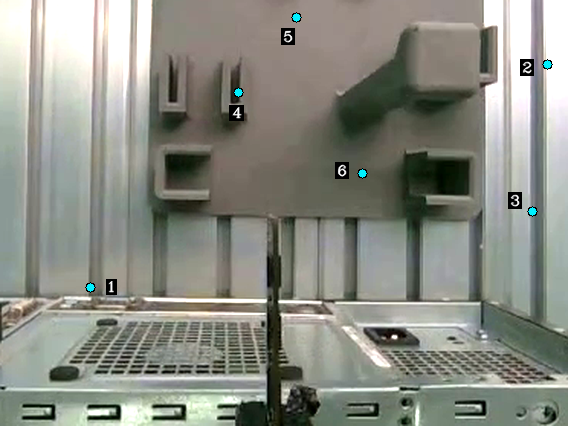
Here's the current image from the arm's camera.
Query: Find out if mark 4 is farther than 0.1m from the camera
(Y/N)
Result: Y
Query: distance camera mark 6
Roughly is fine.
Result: Mark 6 sits about 0.38m away.
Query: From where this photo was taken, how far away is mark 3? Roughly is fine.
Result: The depth is 0.39m.
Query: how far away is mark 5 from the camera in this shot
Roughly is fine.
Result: Looks like 0.37m.
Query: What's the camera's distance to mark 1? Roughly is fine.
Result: 0.37m, roughly.
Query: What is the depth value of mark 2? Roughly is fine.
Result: Roughly 0.39m.
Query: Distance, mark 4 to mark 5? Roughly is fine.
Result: 0.06m
